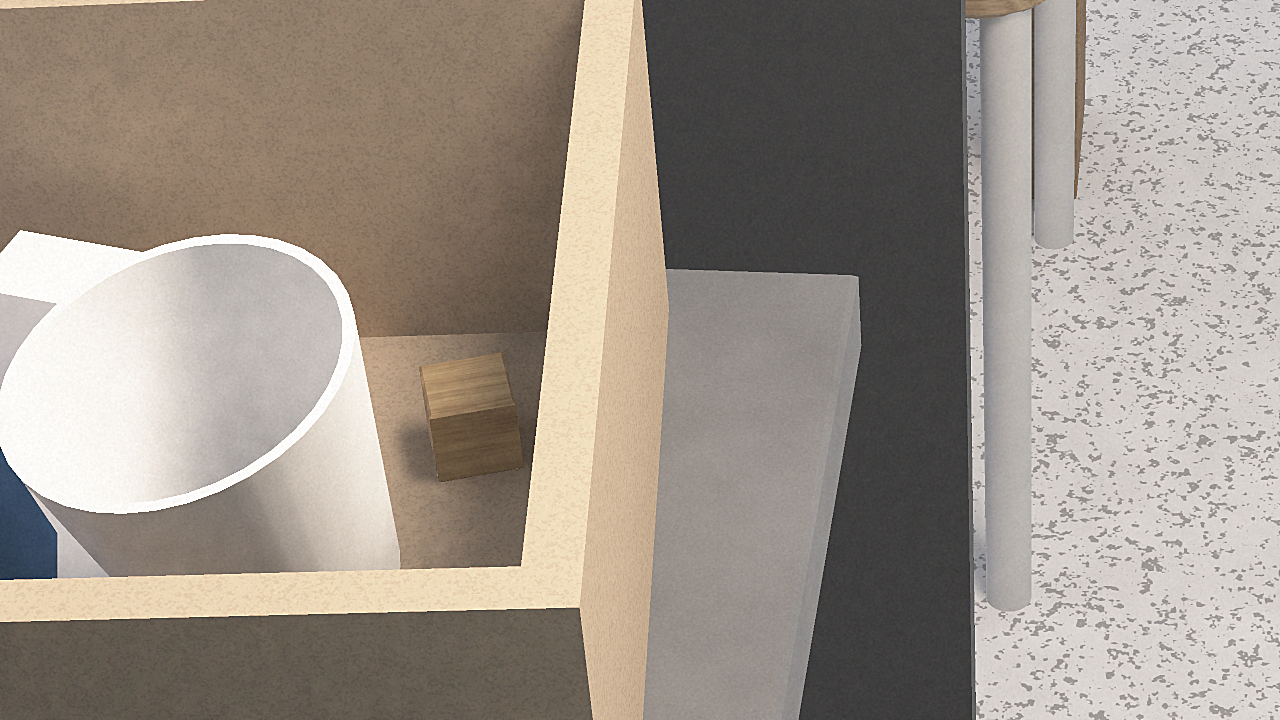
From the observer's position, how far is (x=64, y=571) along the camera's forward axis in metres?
0.84

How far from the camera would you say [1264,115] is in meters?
2.35

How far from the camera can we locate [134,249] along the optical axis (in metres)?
0.91

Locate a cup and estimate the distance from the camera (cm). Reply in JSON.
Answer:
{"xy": [201, 408], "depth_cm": 78.9}

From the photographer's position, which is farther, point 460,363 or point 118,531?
point 460,363

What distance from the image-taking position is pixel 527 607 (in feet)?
2.14

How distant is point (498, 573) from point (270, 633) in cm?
4.9

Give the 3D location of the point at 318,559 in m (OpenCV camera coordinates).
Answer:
(-0.075, 0.047, 0.740)

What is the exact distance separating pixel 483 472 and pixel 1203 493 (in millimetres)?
1224

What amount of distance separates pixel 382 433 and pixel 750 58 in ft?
1.16

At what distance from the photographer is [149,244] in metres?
0.91

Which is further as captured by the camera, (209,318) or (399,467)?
(399,467)

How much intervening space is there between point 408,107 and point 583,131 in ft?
0.32

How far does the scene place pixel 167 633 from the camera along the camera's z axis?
26.08 inches

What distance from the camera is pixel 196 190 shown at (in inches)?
35.25

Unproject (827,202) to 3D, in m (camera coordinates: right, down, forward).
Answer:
(0.073, -0.061, 1.230)

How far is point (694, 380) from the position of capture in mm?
902
